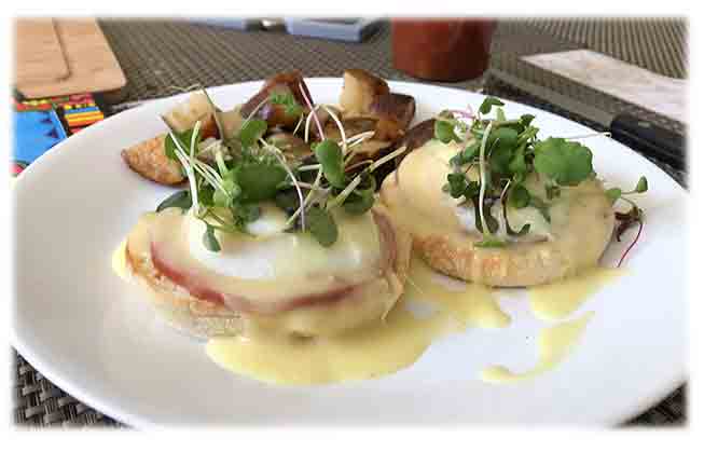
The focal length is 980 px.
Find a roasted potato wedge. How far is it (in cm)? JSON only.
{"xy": [278, 110], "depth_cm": 49.1}
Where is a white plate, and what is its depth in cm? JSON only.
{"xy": [438, 386], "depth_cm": 38.5}
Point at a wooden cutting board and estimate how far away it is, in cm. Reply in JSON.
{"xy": [81, 63], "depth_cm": 62.0}
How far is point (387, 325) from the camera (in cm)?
40.9
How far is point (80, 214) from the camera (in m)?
0.45
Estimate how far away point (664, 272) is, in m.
0.43
